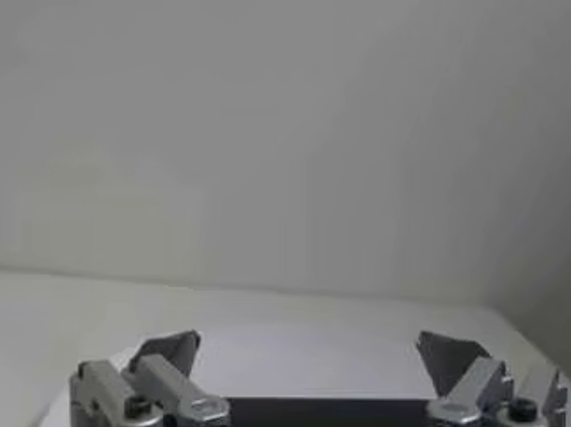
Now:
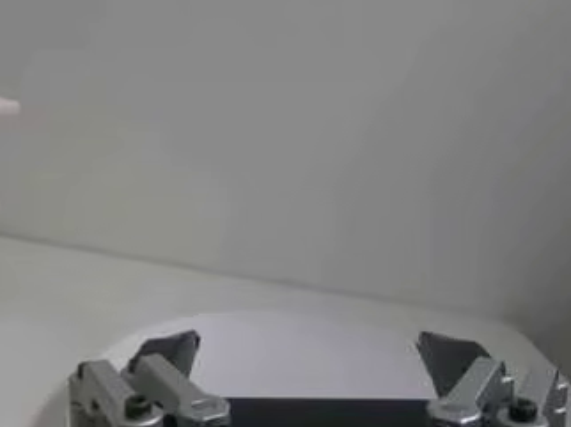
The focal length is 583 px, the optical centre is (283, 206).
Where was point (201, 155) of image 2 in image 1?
[165, 167]
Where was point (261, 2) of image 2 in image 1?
[212, 6]
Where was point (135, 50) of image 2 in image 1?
[87, 66]
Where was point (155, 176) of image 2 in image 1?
[120, 193]
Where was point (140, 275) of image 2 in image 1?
[113, 296]
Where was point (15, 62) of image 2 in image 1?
out of view
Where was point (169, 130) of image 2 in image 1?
[130, 145]
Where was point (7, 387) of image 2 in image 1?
out of view
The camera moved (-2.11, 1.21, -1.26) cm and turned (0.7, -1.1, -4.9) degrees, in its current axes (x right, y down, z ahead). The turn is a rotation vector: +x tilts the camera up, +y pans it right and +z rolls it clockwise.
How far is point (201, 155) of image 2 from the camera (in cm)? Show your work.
Same point in image 1: (165, 167)
Lens distortion: small
With the camera's turn undone = (165, 167) rotated by (-0.7, 1.1, 4.9) degrees = (180, 165)
Parallax in x = 180 - 201 = -21 px
Pixels from centre = 180 - 283 = -103 px
Depth = (focal length * move right - pixels from centre * move ahead) / parallax = (583 * (-2.11) - (-103) * (-1.26)) / (-21) = (-1230.13 - 129.78) / (-21) = -1359.91 / (-21) = 64.8 cm
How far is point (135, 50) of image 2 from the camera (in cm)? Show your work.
Same point in image 1: (87, 66)
Lens distortion: small
With the camera's turn undone = (87, 66) rotated by (-0.7, 1.1, 4.9) degrees = (112, 59)
Parallax in x = 112 - 135 = -23 px
Pixels from centre = 112 - 283 = -171 px
Depth = (focal length * move right - pixels from centre * move ahead) / parallax = (583 * (-2.11) - (-171) * (-1.26)) / (-23) = (-1230.13 - 215.46) / (-23) = -1445.59 / (-23) = 62.9 cm
